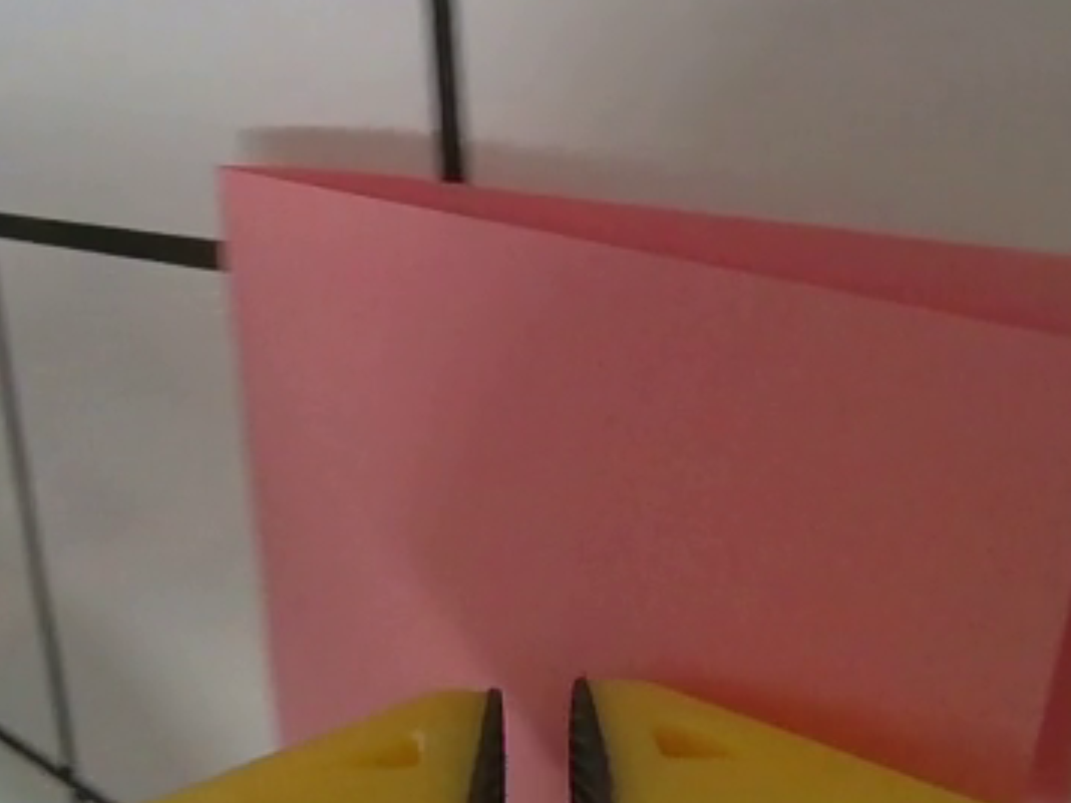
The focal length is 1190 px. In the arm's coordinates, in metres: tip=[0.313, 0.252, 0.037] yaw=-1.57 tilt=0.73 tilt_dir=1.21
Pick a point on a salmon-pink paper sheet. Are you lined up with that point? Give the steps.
Salmon-pink paper sheet: at (765, 467)
Where the gripper would land if lowered vertically: (647, 668)
Offset right in the image ≈ 0.011 m
Offset up in the image ≈ 0.021 m
Image right, in the arm's axes = (cos(yaw), sin(yaw)) = (cos(-1.57), sin(-1.57)) = (0.001, -1.000)
Image up, in the arm's axes = (-sin(yaw), cos(yaw)) = (1.000, 0.001)
Move = offset right × image right + offset up × image up = 0.011 × (0.001, -1.000) + 0.021 × (1.000, 0.001) = (0.021, -0.011) m
Target = tip + move = (0.313, 0.252) + (0.021, -0.011) = (0.334, 0.241) m
Distance to move = √(0.021² + (-0.011)²) = 0.024 m
Lined up (within 0.02 m)? 0.024 ≥ 0.02, so no
